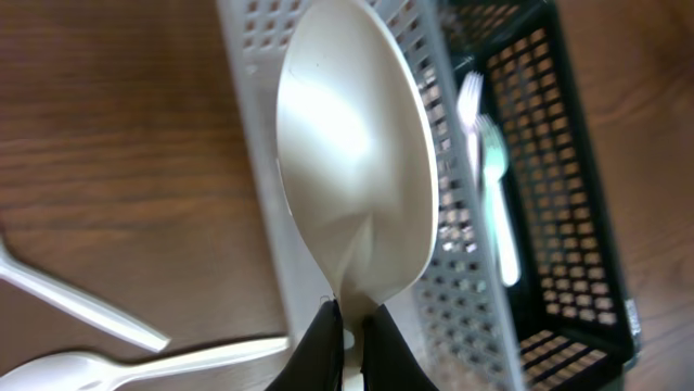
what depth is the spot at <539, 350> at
28.9 centimetres
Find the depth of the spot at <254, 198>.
25.7 centimetres
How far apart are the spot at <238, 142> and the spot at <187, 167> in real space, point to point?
3.9 centimetres
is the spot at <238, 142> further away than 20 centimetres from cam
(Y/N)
Y
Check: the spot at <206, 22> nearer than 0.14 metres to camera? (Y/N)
N
